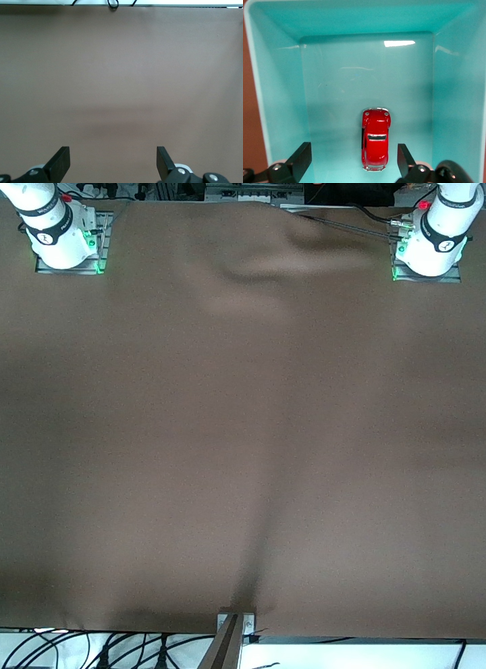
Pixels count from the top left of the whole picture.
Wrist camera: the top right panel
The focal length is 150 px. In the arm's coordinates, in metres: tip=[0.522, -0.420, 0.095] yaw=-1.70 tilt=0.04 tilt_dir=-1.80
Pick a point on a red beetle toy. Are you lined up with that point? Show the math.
Red beetle toy: at (375, 143)
Spot straight below the gripper: (356, 120)
Error right in the picture ≈ 0.028 m
Error up in the picture ≈ -0.025 m
Picture right, in the arm's axes = (cos(yaw), sin(yaw)) = (cos(-1.70), sin(-1.70)) = (-0.129, -0.992)
Picture up, in the arm's axes = (-sin(yaw), cos(yaw)) = (0.992, -0.129)
Move = error right × picture right + error up × picture up = 0.028 × (-0.129, -0.992) + (-0.025) × (0.992, -0.129) = (-0.028, -0.025) m
Goal = tip + move = (0.522, -0.420) + (-0.028, -0.025) = (0.494, -0.445) m
Distance to move = √((-0.028)² + (-0.025)²) = 0.038 m
Lined up (within 0.02 m)? 0.038 ≥ 0.02, so no
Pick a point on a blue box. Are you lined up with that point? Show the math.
Blue box: at (281, 95)
Spot straight below the gripper: (356, 120)
Error right in the picture ≈ -0.091 m
Error up in the picture ≈ 0.054 m
Picture right, in the arm's axes = (cos(yaw), sin(yaw)) = (cos(-1.70), sin(-1.70)) = (-0.129, -0.992)
Picture up, in the arm's axes = (-sin(yaw), cos(yaw)) = (0.992, -0.129)
Move = error right × picture right + error up × picture up = -0.091 × (-0.129, -0.992) + 0.054 × (0.992, -0.129) = (0.065, 0.083) m
Goal = tip + move = (0.522, -0.420) + (0.065, 0.083) = (0.587, -0.337) m
Distance to move = √(0.065² + 0.083²) = 0.105 m
Lined up (within 0.02 m)? 0.105 ≥ 0.02, so no
